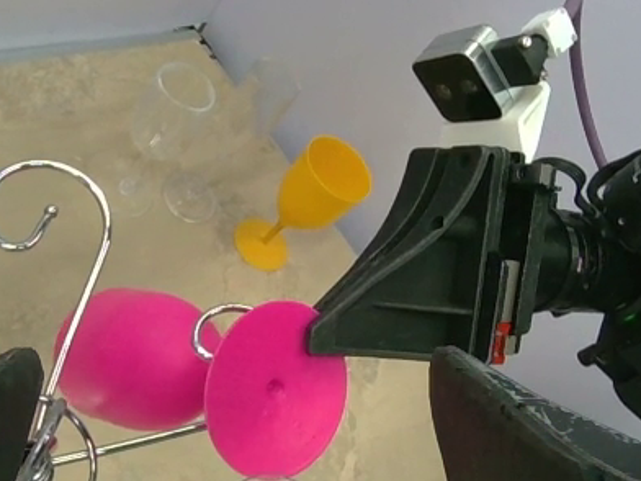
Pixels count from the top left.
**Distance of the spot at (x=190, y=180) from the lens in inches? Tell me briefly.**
Approximately 30.6 inches.

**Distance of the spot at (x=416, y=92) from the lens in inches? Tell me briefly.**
Approximately 31.7 inches.

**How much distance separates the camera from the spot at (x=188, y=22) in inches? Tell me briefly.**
Estimated at 37.1 inches.

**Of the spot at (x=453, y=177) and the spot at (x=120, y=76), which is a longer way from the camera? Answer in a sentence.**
The spot at (x=120, y=76) is deeper.

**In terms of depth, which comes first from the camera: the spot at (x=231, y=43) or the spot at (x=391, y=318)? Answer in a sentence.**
The spot at (x=391, y=318) is the nearer one.

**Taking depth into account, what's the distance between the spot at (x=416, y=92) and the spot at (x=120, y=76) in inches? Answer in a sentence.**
The distance is about 14.8 inches.

